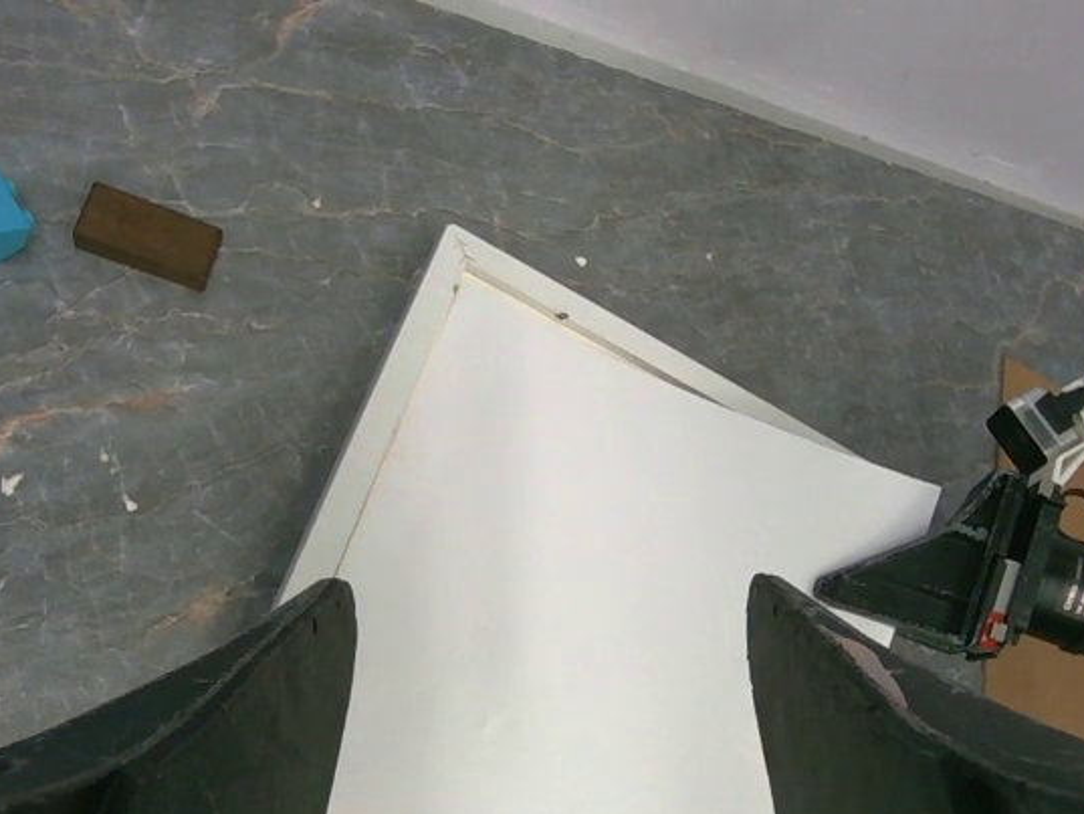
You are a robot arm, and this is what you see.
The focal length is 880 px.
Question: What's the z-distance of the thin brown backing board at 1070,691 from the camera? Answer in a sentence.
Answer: The camera sees the thin brown backing board at 1070,691 at a depth of 24.8 inches.

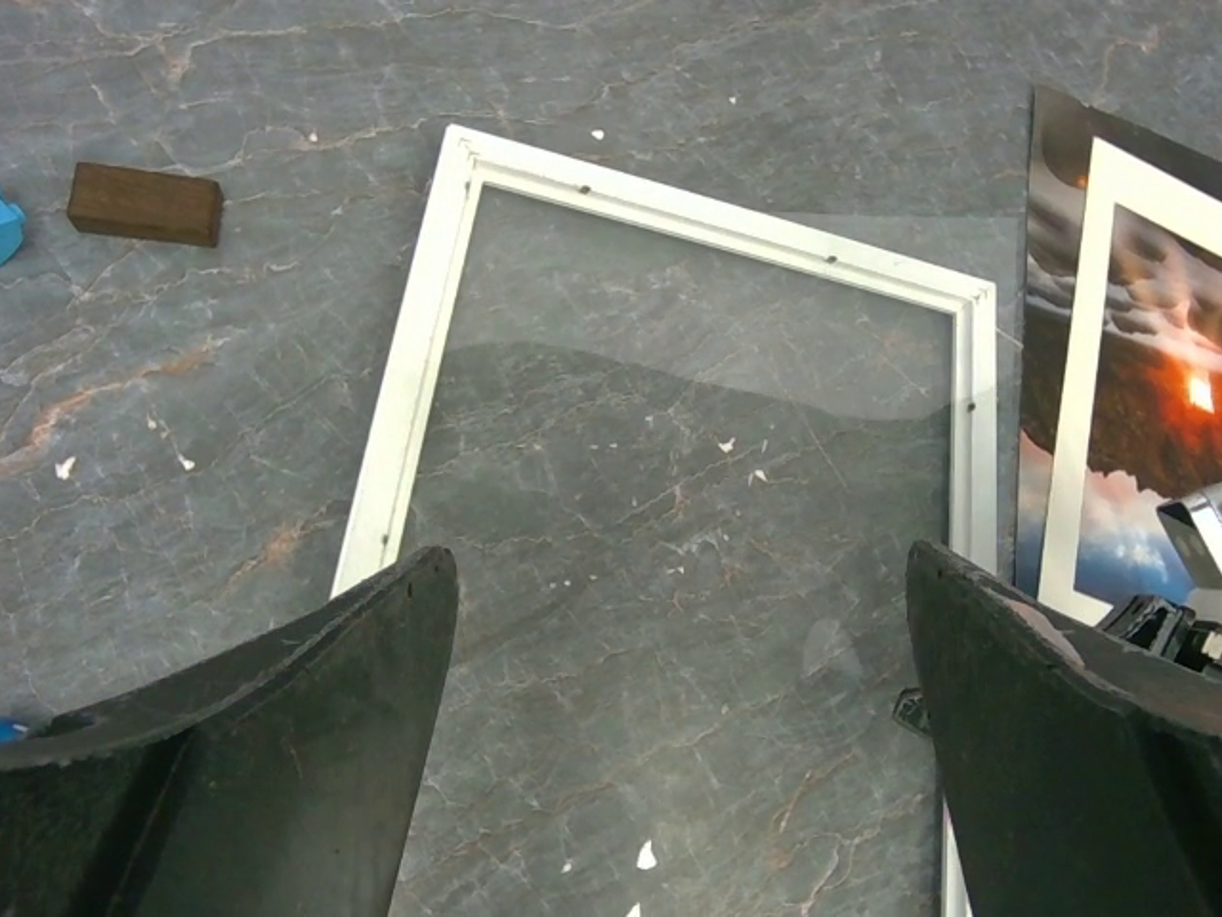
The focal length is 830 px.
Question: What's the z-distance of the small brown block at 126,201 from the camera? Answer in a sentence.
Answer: The camera sees the small brown block at 126,201 at a depth of 15.1 inches.

